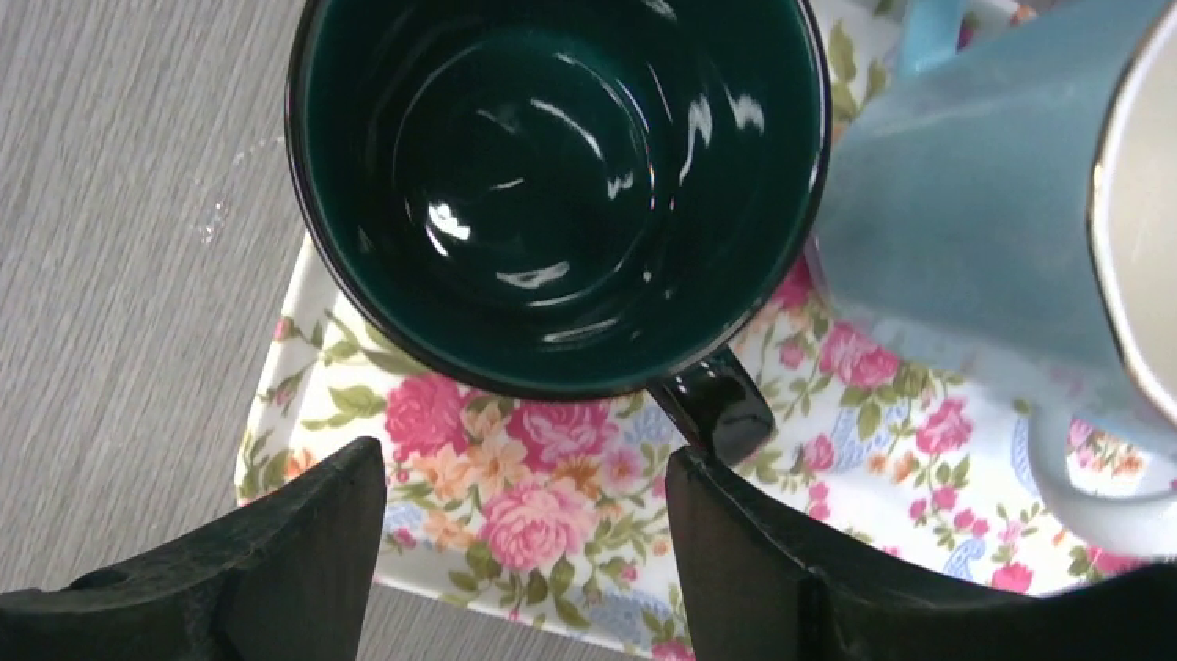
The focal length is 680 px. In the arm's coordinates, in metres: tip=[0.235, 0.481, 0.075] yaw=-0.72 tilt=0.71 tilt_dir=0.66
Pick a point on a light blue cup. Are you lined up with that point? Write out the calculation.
Light blue cup: at (973, 255)
Spot straight below the gripper: (496, 403)
Offset right in the image: about 0.074 m
Offset up in the image: about 0.045 m
Image right, in the arm's axes = (cos(yaw), sin(yaw)) = (cos(-0.72), sin(-0.72)) = (0.752, -0.659)
Image up, in the arm's axes = (-sin(yaw), cos(yaw)) = (0.659, 0.752)
Move = offset right * image right + offset up * image up = 0.074 * (0.752, -0.659) + 0.045 * (0.659, 0.752) = (0.085, -0.015) m
Target = tip + move = (0.235, 0.481) + (0.085, -0.015) = (0.320, 0.466) m
Distance to move = sqrt(0.085^2 + (-0.015)^2) = 0.086 m
Lined up (within 0.02 m)? 0.086 >= 0.02, so no
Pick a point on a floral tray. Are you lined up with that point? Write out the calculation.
Floral tray: at (524, 525)
Spot straight below the gripper: (496, 403)
Offset right in the image: about 0.009 m
Offset up in the image: about -0.039 m
Image right, in the arm's axes = (cos(yaw), sin(yaw)) = (cos(-0.72), sin(-0.72)) = (0.752, -0.659)
Image up, in the arm's axes = (-sin(yaw), cos(yaw)) = (0.659, 0.752)
Move = offset right * image right + offset up * image up = 0.009 * (0.752, -0.659) + (-0.039) * (0.659, 0.752) = (-0.019, -0.035) m
Target = tip + move = (0.235, 0.481) + (-0.019, -0.035) = (0.216, 0.446) m
Distance to move = sqrt((-0.019)^2 + (-0.035)^2) = 0.040 m
Lined up (within 0.02 m)? 0.040 >= 0.02, so no
